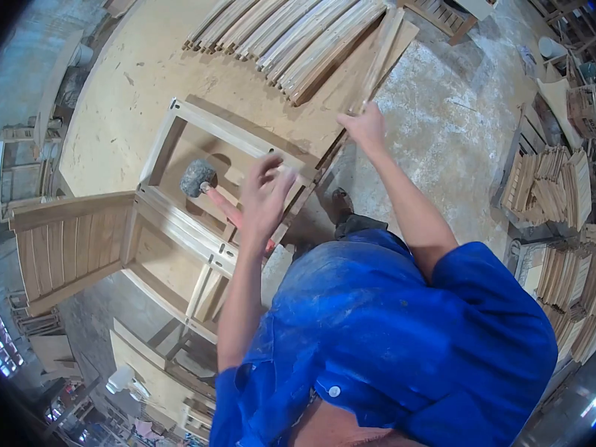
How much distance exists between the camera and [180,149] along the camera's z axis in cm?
56.5

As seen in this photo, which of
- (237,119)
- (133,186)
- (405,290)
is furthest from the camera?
(133,186)

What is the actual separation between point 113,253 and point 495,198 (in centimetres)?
210.5

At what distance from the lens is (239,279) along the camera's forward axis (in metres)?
0.36

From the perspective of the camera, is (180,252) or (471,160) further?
(471,160)

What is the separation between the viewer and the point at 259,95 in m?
0.51

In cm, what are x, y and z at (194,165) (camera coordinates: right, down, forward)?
(-25.1, -13.8, 50.1)

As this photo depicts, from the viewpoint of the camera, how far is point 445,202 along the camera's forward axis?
1.27 metres

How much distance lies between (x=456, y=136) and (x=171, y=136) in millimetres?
1550

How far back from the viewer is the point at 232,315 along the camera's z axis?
0.37 m

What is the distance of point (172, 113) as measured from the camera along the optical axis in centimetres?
49.9

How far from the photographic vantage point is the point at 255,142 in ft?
1.62

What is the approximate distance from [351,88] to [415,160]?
977mm

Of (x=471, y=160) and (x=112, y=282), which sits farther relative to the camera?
(x=112, y=282)

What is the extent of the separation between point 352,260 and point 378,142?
0.755ft

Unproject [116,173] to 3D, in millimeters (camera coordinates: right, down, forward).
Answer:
(-635, -166, 599)

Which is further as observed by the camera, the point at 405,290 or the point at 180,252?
the point at 180,252

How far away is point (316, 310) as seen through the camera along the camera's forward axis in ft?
0.98

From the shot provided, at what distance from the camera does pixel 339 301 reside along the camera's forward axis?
0.28 m

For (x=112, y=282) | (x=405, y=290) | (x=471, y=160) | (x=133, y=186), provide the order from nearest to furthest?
(x=405, y=290) → (x=133, y=186) → (x=471, y=160) → (x=112, y=282)

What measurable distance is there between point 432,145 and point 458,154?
207 mm

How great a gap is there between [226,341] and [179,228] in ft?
1.12

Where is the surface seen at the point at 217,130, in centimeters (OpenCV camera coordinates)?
(-19.7, -22.3, 49.7)
